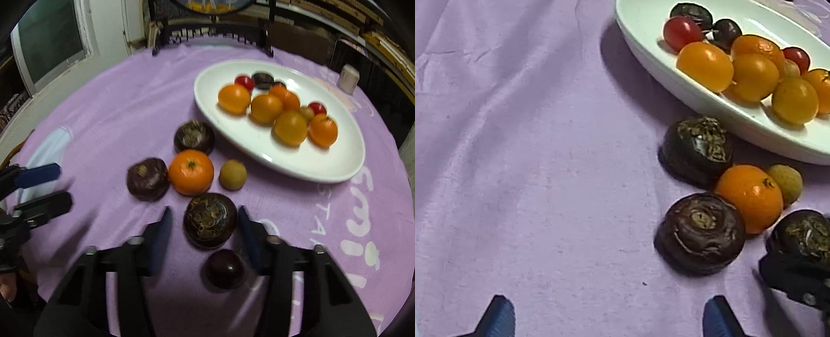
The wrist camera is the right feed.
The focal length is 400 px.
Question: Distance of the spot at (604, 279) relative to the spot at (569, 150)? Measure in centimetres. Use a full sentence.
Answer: The spot at (569, 150) and the spot at (604, 279) sit about 7.7 centimetres from each other.

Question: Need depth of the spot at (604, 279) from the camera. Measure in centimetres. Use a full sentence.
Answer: The distance from the camera to the spot at (604, 279) is 16.8 centimetres.

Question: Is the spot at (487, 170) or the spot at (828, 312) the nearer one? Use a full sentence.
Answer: Looking at the spot at (487, 170) and the spot at (828, 312), the camera sits closer to the spot at (828, 312).

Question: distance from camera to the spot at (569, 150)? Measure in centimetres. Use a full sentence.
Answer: From the viewpoint of this photo, the spot at (569, 150) is 21.4 centimetres away.

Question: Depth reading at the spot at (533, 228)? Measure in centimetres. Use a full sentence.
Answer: The spot at (533, 228) is at a depth of 17.4 centimetres.

